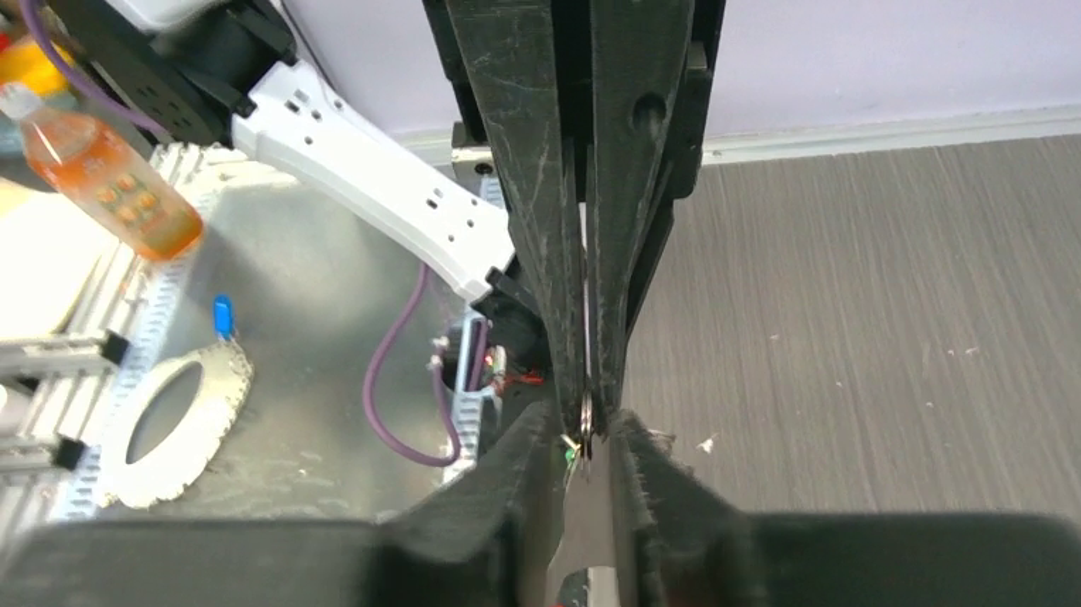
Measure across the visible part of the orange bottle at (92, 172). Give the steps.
True size: about 7.6 cm
Opposite edges: (71, 200), (120, 137)
Size in the image = sqrt((120 - 71)^2 + (200 - 137)^2) = 80 px
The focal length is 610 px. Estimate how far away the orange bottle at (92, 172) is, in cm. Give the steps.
Depth = focal length * true size / size in the image = 610 * 7.6 / 80 = 58.0 cm
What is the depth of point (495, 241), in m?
0.444
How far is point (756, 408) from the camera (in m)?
0.526
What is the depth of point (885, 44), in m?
0.635
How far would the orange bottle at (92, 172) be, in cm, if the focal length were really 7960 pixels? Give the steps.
Depth = focal length * true size / size in the image = 7960 * 7.6 / 80 = 756.2 cm
